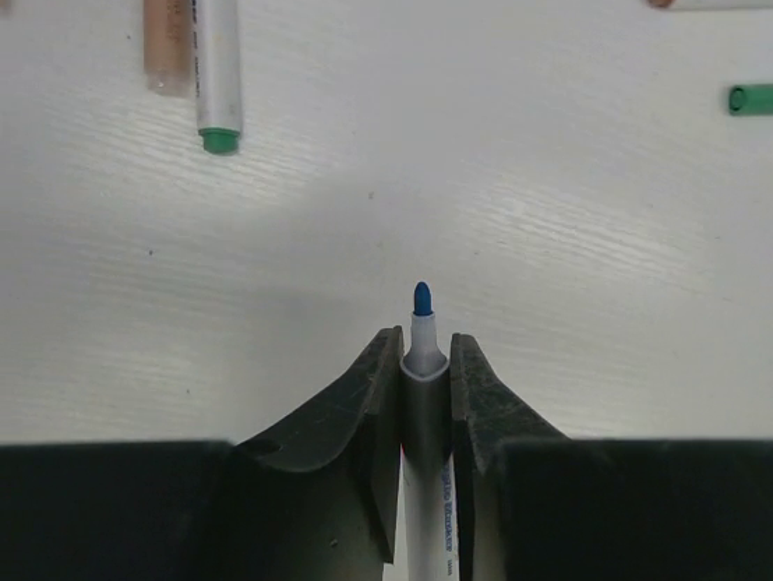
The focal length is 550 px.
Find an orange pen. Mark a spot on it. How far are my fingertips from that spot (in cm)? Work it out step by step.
Where the fingertips would meet: at (429, 342), depth ≈ 14.9 cm
Orange pen: at (166, 10), depth ≈ 17.3 cm
Forward = object depth - fingertip depth = 17.3 - 14.9 = 2.4 cm
Right of the fingertips ≈ -8.5 cm
Down from the fingertips ≈ -10.3 cm
Total distance = √(forward² + right² + down²) = √(2.4² + (-8.5)² + (-10.3)²) = 13.6 cm
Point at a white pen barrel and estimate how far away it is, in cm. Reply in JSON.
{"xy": [424, 373], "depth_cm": 12.6}
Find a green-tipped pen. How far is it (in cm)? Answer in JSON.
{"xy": [216, 38], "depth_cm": 17.9}
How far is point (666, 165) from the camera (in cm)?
22.2
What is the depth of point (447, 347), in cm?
21.1
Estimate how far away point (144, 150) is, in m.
0.18
